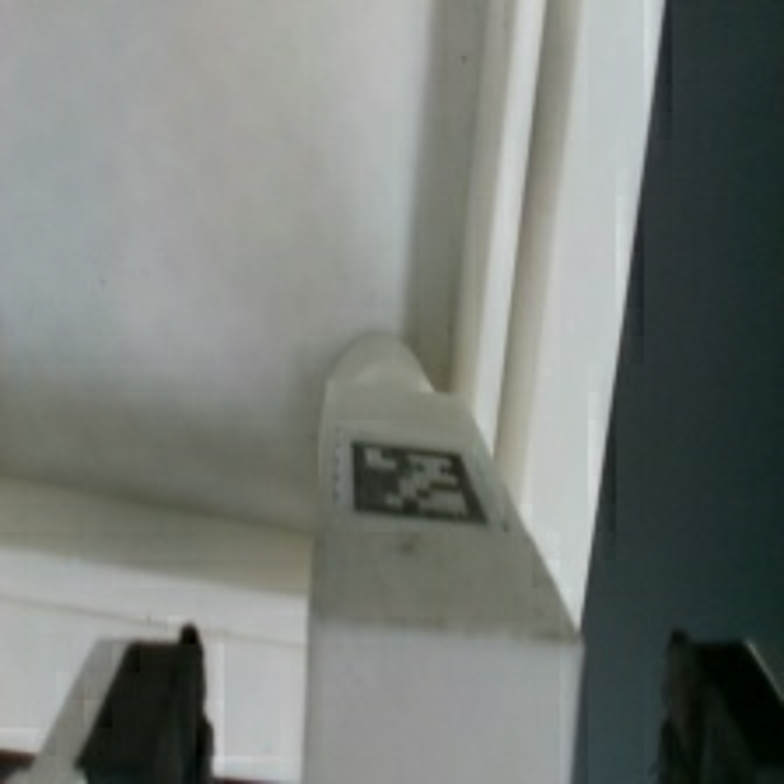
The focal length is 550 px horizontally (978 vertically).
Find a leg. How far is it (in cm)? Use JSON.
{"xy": [414, 491], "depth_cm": 8.7}
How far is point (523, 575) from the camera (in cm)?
7.3
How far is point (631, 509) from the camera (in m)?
0.174
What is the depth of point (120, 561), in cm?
12.7
